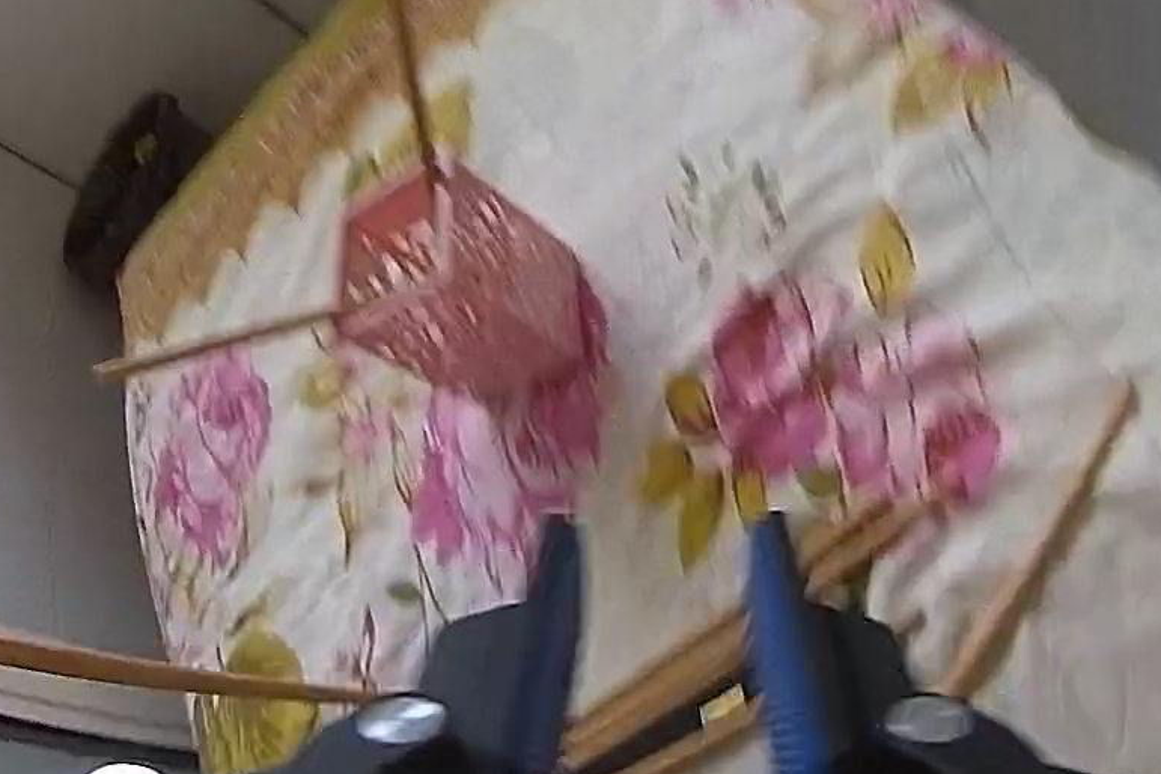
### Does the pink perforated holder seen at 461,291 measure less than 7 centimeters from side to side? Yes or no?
No.

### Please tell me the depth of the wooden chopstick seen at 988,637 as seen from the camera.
Approx. 29.0 centimeters.

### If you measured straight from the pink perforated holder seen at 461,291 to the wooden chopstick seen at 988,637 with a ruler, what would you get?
Approx. 24.4 centimeters.

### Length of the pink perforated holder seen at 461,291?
Approx. 13.0 centimeters.

